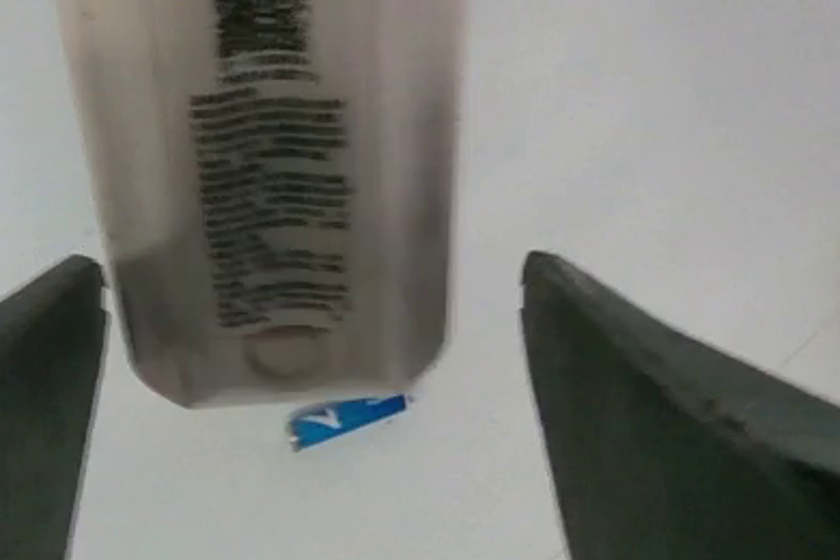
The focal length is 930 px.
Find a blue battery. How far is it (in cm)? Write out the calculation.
Pixel: (317, 429)
Edges: (290, 434), (402, 396)
Size in the image = sqrt((402 - 290)**2 + (434 - 396)**2) = 118 px
Physical size ~ 4.2 cm
Depth = focal length * physical size / size in the image = 930 * 4.2 / 118 = 33.1 cm
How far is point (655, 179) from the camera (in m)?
0.37
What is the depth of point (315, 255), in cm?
10.7
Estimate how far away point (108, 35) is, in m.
0.10
